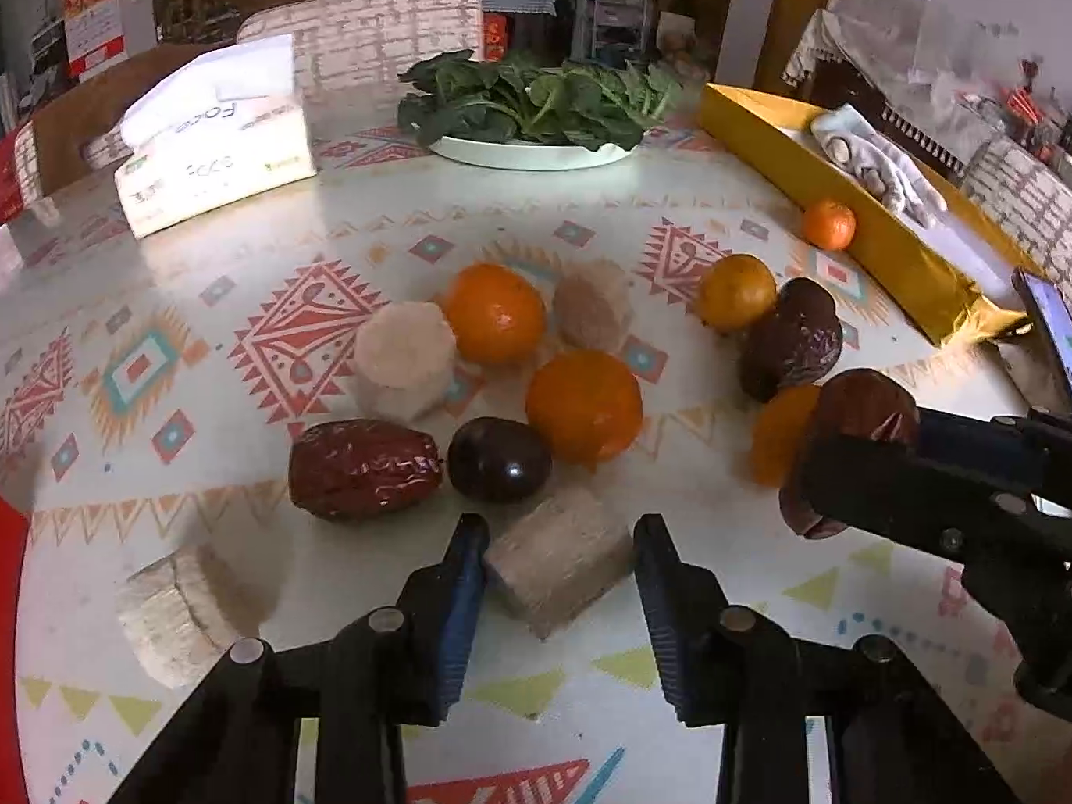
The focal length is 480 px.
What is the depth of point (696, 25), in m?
2.510
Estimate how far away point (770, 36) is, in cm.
186.9
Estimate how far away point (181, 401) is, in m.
0.146
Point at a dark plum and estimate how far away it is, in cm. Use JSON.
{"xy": [498, 458], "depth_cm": 11.9}
